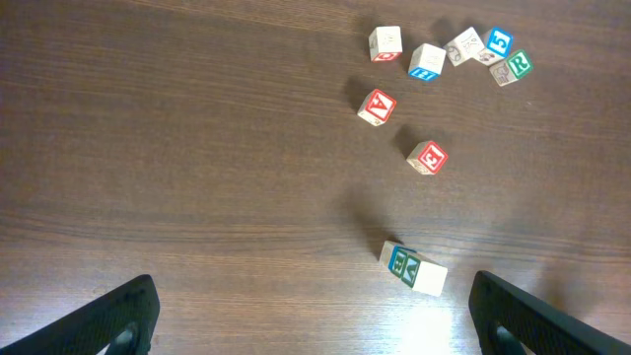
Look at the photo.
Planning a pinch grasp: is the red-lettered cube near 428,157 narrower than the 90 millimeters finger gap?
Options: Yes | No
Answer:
Yes
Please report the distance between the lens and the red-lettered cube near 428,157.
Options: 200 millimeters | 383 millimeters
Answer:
383 millimeters
